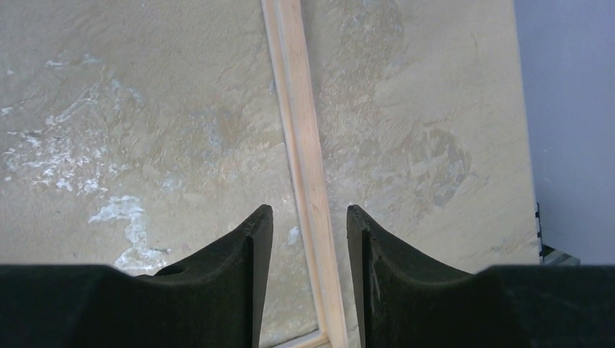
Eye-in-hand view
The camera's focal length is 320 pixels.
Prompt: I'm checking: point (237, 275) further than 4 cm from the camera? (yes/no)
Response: yes

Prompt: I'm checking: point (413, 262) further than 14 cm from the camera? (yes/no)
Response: no

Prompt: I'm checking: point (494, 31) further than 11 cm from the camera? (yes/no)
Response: yes

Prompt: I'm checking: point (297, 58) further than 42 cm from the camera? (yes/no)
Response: no

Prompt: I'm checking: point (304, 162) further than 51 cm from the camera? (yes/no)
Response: no

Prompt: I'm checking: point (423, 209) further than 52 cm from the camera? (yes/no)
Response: no

